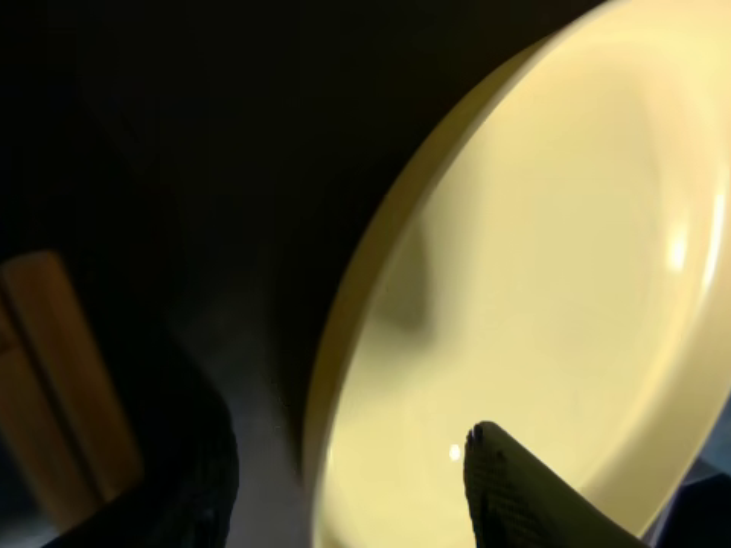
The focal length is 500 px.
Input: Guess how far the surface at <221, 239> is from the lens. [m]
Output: Looks like 0.082 m.
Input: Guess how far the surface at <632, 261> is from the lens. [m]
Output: Looks like 0.151 m.
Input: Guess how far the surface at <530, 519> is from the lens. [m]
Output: Looks like 0.063 m.
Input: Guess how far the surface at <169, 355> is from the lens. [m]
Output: Looks like 0.084 m.
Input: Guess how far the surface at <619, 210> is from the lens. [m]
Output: Looks like 0.137 m.
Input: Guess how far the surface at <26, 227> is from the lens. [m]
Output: Looks like 0.066 m.
